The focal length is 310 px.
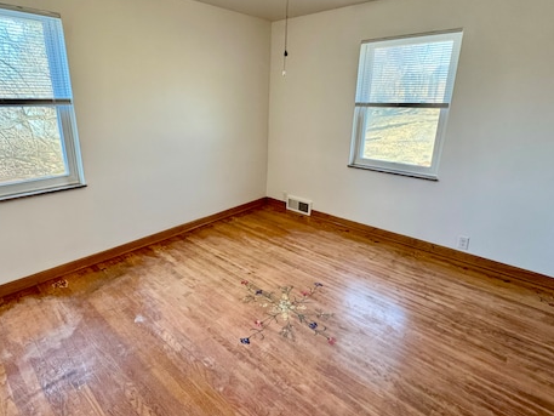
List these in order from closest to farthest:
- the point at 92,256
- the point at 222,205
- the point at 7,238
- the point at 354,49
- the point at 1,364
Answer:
the point at 1,364
the point at 7,238
the point at 92,256
the point at 354,49
the point at 222,205

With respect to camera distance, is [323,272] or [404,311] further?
[323,272]

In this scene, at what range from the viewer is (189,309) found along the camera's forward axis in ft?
7.29

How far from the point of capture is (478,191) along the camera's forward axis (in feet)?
9.49

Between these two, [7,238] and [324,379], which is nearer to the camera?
[324,379]

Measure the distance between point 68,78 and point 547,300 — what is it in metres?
4.06

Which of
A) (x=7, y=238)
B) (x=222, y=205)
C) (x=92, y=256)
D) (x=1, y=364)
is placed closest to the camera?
(x=1, y=364)

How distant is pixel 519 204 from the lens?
275cm

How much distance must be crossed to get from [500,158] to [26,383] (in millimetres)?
3640

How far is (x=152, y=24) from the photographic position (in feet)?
8.52

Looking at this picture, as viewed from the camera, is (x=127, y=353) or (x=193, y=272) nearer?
(x=127, y=353)

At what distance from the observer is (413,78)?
9.79ft

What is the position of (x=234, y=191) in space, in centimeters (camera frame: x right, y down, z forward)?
(-58, -24, 399)

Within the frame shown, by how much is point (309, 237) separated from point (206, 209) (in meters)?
1.26

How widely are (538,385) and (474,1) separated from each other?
2.70 metres

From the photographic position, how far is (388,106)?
3.16 meters

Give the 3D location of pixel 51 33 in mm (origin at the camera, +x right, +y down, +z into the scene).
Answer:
(-1672, -1296, 2054)

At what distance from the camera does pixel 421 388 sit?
1.78 m

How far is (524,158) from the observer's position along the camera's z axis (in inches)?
104

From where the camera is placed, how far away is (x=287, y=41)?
3656 mm

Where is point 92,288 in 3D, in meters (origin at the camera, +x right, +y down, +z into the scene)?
(-1.48, 0.63, 2.37)

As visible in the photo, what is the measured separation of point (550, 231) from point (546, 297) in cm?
52

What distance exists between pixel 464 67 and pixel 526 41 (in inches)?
15.7
